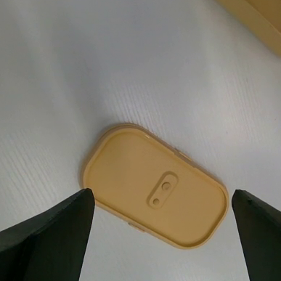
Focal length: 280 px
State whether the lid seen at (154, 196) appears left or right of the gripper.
left
